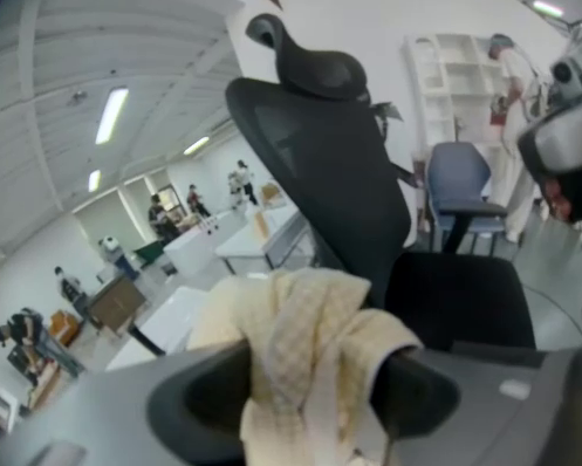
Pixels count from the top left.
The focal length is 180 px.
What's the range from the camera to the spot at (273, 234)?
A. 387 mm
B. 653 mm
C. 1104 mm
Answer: C
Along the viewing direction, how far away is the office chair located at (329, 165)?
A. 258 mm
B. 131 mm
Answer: A
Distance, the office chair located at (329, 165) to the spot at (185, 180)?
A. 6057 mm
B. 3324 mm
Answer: A
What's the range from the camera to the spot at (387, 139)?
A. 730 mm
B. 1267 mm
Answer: A
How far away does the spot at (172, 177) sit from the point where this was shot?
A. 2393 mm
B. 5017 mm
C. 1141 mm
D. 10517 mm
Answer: B
